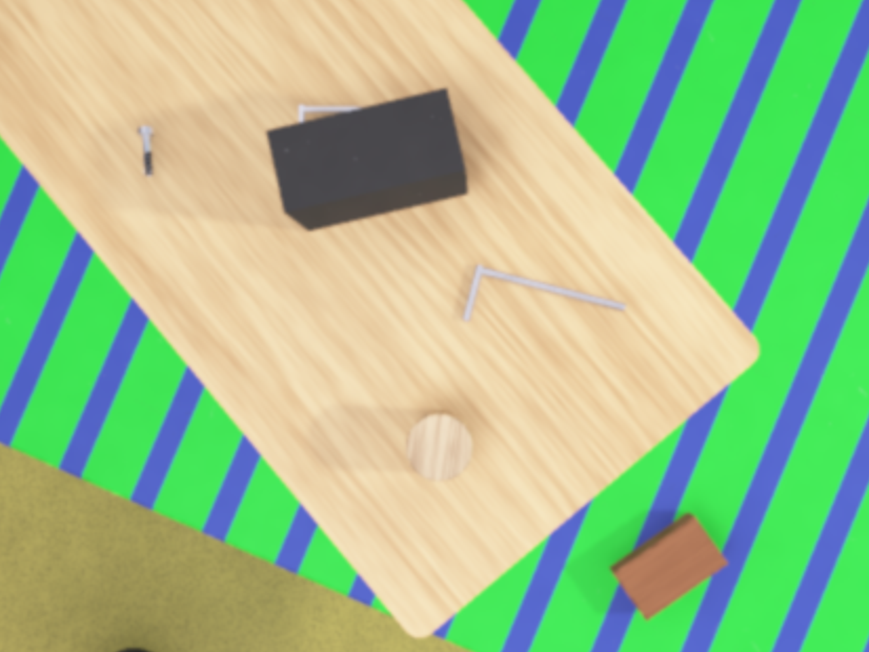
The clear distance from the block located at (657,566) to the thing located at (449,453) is 9.6 cm.
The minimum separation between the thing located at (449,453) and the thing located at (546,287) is 5.1 cm.
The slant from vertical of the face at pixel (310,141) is 90°.
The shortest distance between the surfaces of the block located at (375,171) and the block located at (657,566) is 21.2 cm.
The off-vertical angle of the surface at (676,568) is 90°.
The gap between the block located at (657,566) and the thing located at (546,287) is 11.4 cm.
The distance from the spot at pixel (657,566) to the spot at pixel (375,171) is 25.2 cm.
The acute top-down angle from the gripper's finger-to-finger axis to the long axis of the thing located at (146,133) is 85°.
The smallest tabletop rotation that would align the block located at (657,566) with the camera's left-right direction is 35°.
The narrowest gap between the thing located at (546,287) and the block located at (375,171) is 4.0 cm.
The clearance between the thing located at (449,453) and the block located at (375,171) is 11.4 cm.
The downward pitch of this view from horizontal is 86°.
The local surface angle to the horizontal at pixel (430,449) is 0°.
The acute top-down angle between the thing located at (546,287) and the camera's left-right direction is 15°.
